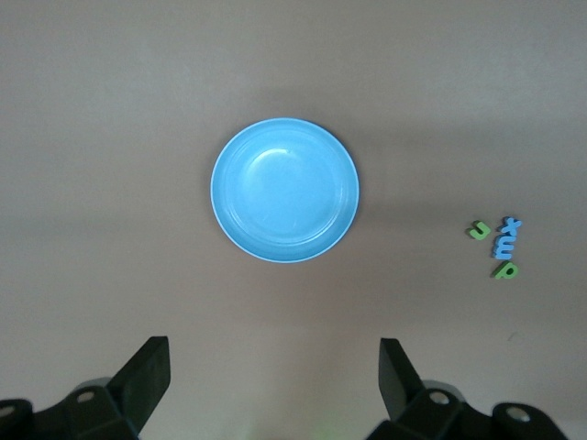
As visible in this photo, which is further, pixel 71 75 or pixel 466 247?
pixel 466 247

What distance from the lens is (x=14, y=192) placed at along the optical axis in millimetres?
508

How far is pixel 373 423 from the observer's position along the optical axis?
24.87 inches

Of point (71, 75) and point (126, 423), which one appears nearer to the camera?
point (126, 423)

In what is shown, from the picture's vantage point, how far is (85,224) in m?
0.52

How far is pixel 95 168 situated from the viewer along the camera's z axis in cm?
49.7

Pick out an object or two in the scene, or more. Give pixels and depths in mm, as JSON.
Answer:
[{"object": "blue plate", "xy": [285, 190], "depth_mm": 499}]

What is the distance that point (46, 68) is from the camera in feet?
1.50

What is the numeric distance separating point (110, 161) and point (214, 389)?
1.342ft

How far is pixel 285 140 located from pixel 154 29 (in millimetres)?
214

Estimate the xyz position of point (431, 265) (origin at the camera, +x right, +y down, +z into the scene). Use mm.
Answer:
(205, 63, 537)

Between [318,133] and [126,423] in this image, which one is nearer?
[126,423]

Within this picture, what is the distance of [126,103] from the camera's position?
47.1 centimetres

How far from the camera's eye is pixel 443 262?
53.6cm

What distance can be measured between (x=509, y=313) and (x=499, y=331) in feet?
0.12

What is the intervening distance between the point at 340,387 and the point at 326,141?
415 millimetres

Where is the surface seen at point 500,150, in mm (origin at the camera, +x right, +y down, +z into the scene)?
(280, -101, 485)

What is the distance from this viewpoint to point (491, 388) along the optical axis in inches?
23.85
